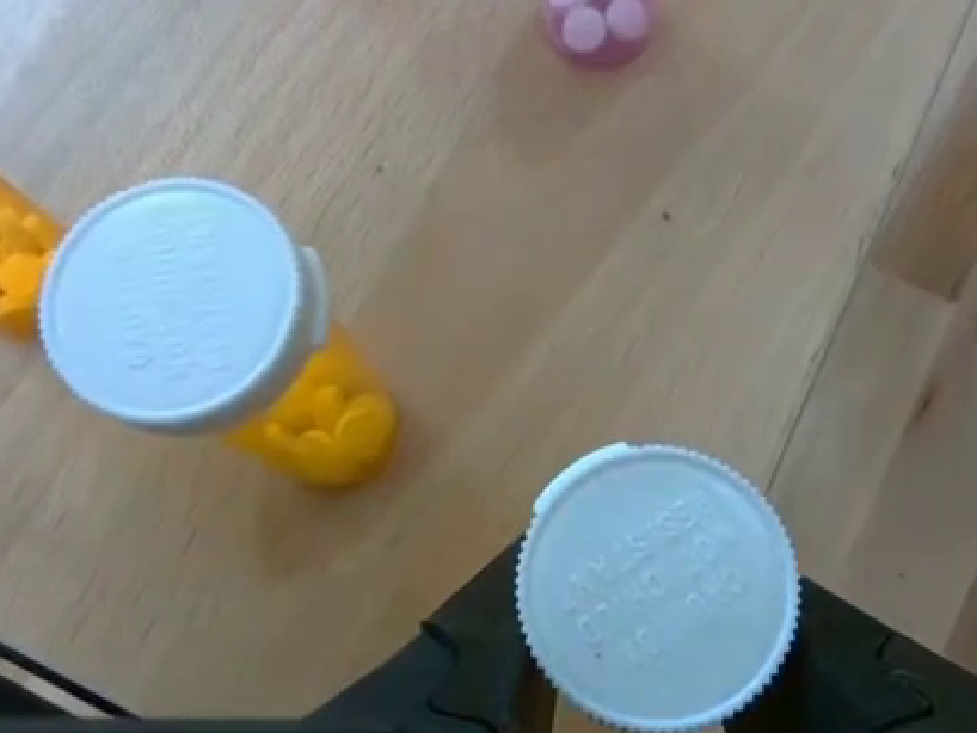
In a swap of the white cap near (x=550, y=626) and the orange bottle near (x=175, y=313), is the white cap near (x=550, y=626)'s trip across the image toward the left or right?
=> left
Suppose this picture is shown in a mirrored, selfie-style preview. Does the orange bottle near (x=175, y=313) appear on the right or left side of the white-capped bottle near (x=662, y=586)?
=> right
